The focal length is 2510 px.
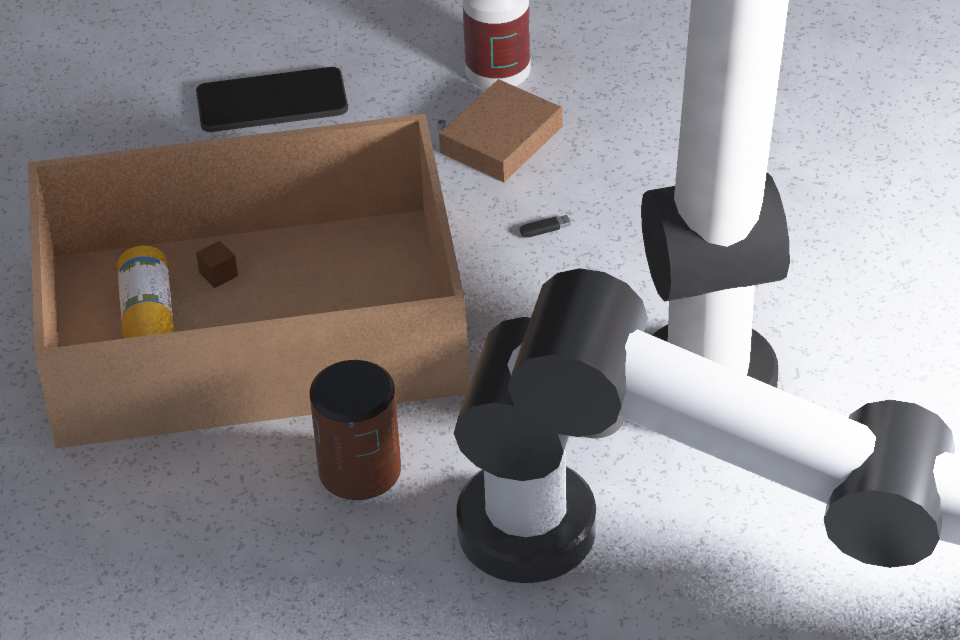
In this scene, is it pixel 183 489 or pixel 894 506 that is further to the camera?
pixel 183 489

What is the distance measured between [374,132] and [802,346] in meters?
0.455

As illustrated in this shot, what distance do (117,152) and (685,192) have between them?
59.2 cm

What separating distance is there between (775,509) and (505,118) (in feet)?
1.816

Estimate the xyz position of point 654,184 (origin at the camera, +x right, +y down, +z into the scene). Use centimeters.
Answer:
(17.4, -13.5, 250.5)

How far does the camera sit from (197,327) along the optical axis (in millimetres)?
2378

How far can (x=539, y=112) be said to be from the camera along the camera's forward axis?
254.5 cm

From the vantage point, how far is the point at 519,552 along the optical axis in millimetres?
2130

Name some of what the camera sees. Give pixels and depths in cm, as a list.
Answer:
- bottle (144, 292): 234.5 cm
- phone (271, 99): 260.3 cm

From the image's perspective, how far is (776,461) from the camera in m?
1.994

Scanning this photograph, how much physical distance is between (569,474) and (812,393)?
259 millimetres

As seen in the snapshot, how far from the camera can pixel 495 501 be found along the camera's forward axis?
2.126 metres

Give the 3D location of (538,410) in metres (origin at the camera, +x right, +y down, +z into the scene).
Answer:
(0.047, 0.072, 2.001)

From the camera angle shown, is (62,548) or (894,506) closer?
(894,506)

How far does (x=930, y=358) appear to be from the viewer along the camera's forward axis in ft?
7.624

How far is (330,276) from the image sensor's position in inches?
95.33

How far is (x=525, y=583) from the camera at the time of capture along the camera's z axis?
215.1 cm

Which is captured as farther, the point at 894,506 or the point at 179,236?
the point at 179,236
